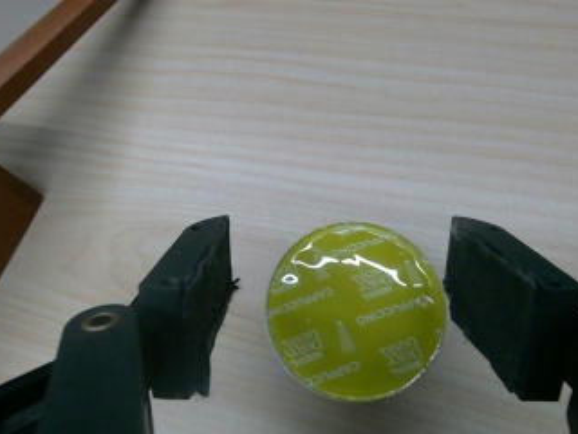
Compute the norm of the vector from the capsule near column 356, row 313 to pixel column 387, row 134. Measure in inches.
4.1in
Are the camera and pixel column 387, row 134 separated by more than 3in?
yes
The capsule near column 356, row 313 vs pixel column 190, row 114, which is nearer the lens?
the capsule near column 356, row 313
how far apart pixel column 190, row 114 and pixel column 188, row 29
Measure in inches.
2.5in
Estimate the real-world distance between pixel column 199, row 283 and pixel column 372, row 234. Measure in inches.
1.7in
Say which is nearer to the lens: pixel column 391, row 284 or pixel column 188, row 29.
pixel column 391, row 284
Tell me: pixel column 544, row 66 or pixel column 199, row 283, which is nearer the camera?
pixel column 199, row 283
